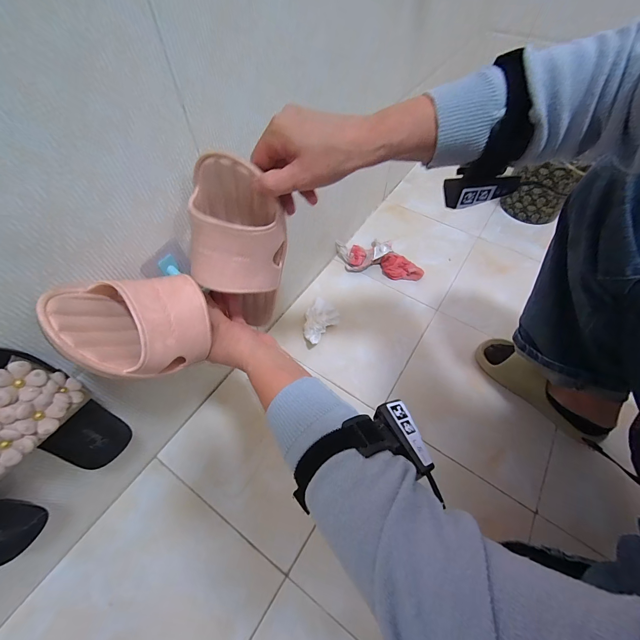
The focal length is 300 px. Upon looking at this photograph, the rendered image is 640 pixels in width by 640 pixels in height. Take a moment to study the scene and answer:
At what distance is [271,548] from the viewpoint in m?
0.490

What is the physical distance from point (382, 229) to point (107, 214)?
2.372 feet

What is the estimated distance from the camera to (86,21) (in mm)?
215

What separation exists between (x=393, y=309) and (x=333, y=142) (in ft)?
1.750

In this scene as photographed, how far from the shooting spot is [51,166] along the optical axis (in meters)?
0.236

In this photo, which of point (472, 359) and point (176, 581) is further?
point (472, 359)

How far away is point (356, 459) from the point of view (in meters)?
0.228

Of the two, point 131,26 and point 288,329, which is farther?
point 288,329

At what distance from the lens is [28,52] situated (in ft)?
0.650

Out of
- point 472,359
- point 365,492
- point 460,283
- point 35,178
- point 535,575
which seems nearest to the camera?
point 535,575

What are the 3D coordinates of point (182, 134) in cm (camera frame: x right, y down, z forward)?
(-14.4, -19.4, 31.7)

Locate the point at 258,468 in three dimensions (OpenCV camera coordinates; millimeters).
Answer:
(-112, 273, 558)

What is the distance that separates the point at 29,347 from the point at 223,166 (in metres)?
0.250

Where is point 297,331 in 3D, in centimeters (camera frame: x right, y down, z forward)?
(-5.2, 2.6, 69.9)

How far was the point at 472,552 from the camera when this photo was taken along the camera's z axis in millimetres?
166

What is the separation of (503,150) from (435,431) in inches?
19.45

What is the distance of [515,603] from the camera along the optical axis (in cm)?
14.1

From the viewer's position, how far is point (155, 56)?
263 mm

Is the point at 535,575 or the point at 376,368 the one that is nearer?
the point at 535,575

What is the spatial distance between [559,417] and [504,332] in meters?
0.203

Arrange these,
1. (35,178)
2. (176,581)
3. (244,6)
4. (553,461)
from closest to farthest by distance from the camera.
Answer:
(35,178), (244,6), (176,581), (553,461)

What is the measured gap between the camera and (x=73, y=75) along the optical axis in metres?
0.223

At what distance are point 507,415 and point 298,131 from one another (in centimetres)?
63.6
